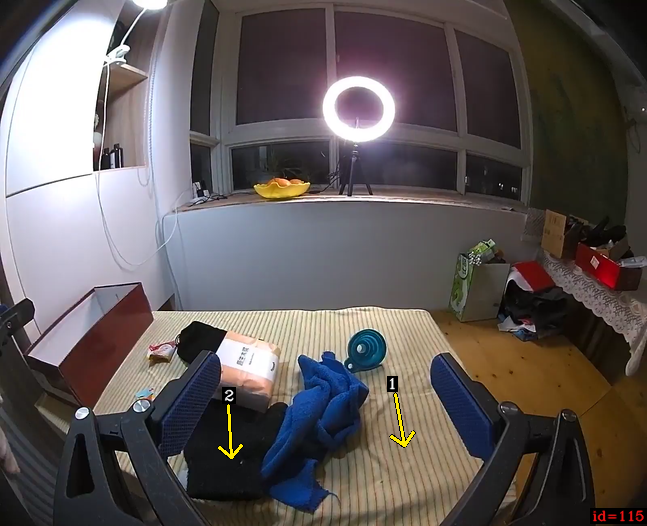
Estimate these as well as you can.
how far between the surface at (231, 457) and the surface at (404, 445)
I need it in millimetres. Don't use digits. One hundred ninety-five millimetres
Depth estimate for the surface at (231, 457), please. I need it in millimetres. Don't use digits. One hundred ninety-four millimetres
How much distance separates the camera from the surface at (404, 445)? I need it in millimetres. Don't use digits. Two hundred thirty-seven millimetres
